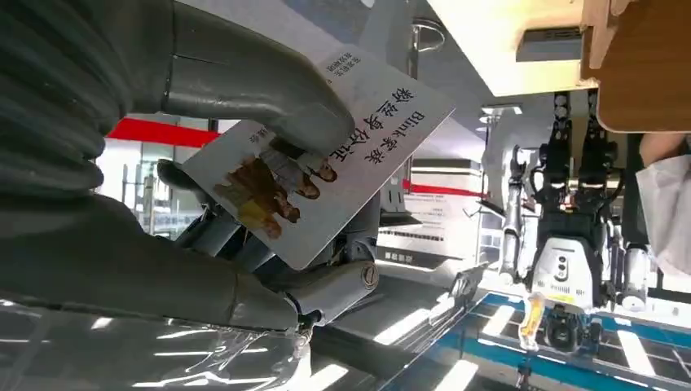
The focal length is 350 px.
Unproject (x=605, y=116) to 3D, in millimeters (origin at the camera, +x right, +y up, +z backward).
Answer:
(130, 41, -175)

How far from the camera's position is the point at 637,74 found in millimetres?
171

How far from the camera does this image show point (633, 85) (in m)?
0.171

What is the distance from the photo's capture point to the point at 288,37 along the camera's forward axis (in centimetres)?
247.3

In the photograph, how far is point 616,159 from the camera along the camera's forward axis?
179.2cm

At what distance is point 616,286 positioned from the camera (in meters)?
1.802

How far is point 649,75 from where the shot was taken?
0.555 feet

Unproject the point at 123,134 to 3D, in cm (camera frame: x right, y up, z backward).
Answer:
(-50.9, 14.5, -80.2)

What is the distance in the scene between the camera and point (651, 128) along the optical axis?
167 mm

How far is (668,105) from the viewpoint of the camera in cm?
16.6

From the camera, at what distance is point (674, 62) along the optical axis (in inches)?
6.54

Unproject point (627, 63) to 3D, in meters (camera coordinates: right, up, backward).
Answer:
(0.139, 0.066, -0.172)
